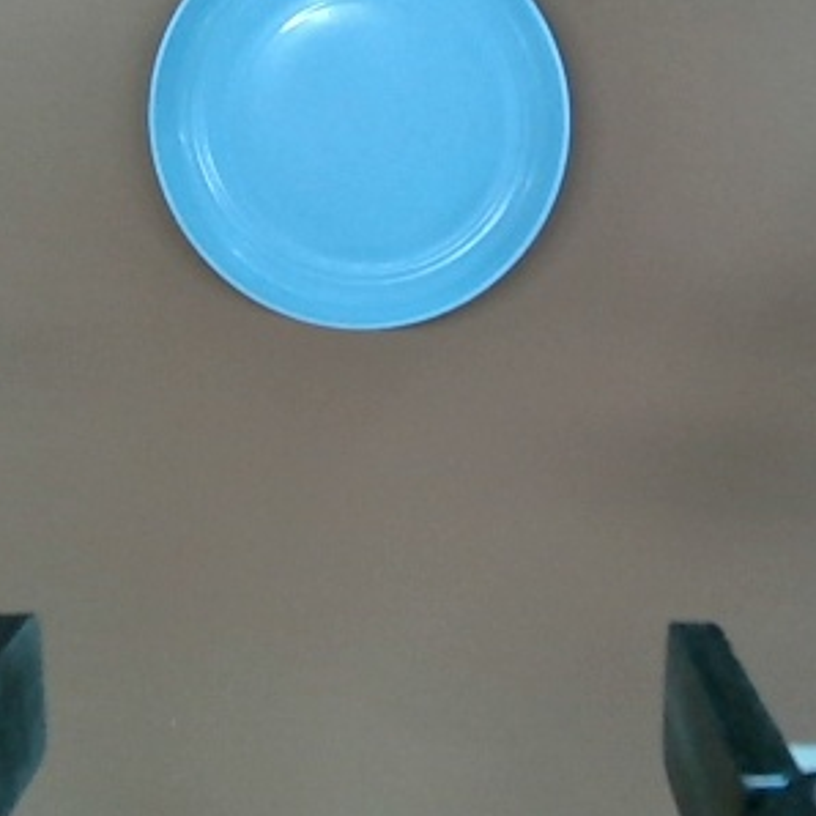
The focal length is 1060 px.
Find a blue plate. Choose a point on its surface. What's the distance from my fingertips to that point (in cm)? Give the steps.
Where the fingertips would meet: pixel (364, 647), depth ≈ 16.4 cm
Blue plate: pixel (357, 119), depth ≈ 51.9 cm
Ahead = object depth - fingertip depth = 51.9 - 16.4 = 35.5 cm
Right of the fingertips ≈ -2.7 cm
Down from the fingertips ≈ -12.9 cm
Straight-line distance = √(ahead² + right² + down²) = √(35.5² + (-2.7)² + (-12.9)²) = 37.9 cm
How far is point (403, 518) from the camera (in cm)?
56.7
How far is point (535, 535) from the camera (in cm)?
56.7
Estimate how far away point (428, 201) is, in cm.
52.4
